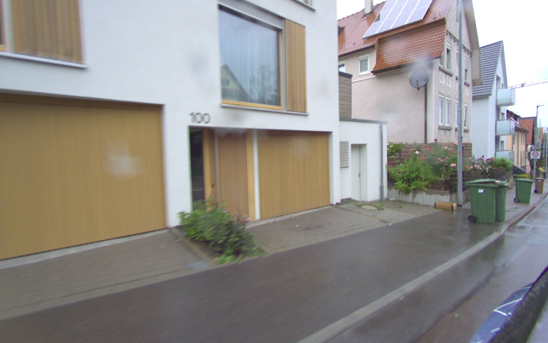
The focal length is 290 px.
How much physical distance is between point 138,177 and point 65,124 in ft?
4.35

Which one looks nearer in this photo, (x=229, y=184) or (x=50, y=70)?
(x=50, y=70)

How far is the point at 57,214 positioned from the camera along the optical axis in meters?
4.41

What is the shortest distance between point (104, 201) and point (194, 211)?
1.57 meters

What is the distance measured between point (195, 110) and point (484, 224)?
303 inches

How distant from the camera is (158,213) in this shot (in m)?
5.41

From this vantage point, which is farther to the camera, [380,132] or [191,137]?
[380,132]

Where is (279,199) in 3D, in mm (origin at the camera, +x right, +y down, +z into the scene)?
(141, 739, 7920)

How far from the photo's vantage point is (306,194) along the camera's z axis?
339 inches

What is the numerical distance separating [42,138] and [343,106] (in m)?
9.71

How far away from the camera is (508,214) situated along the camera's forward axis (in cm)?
802

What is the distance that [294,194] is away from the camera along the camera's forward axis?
324 inches

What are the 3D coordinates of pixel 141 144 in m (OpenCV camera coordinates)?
(-2.40, -0.47, 5.21)

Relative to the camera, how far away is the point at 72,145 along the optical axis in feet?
14.9

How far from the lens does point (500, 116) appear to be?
2867 centimetres

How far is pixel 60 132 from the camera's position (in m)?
4.43

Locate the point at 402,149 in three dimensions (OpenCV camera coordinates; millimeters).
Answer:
(6373, -1031, 14418)

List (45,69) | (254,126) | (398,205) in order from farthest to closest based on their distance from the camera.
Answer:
(398,205), (254,126), (45,69)

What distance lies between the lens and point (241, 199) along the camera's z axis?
714 centimetres

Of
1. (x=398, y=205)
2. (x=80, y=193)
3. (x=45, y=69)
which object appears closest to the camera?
(x=45, y=69)

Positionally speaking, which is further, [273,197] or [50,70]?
[273,197]

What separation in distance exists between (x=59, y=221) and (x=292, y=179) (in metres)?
5.38

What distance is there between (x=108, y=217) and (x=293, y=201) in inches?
187
